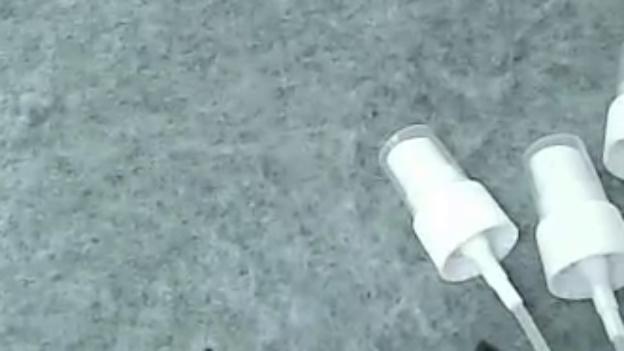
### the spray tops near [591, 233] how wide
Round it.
2 centimeters

